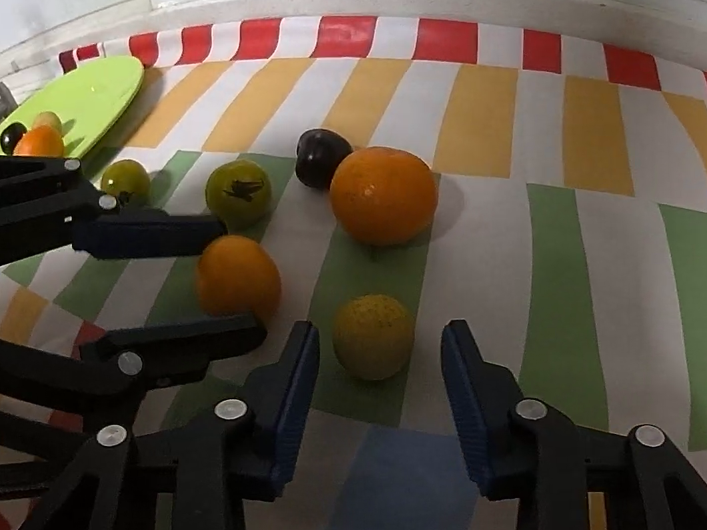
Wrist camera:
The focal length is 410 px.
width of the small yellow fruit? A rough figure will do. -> Roughly 24 mm.
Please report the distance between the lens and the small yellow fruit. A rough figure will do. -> About 115 mm.
